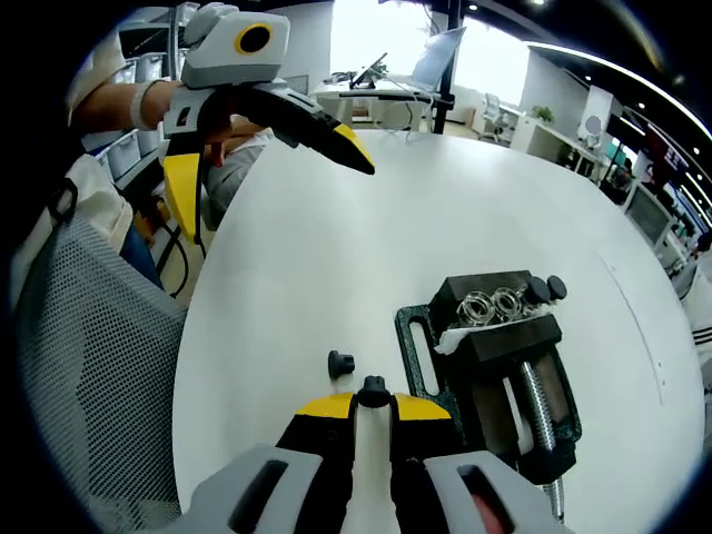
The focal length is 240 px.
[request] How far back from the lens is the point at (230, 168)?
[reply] It's 70.5 centimeters away.
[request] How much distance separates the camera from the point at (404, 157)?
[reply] 37.2 centimeters from the camera.
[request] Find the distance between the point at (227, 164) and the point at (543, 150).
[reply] Somewhere around 374.6 centimeters.
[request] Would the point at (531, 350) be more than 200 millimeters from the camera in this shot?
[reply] no
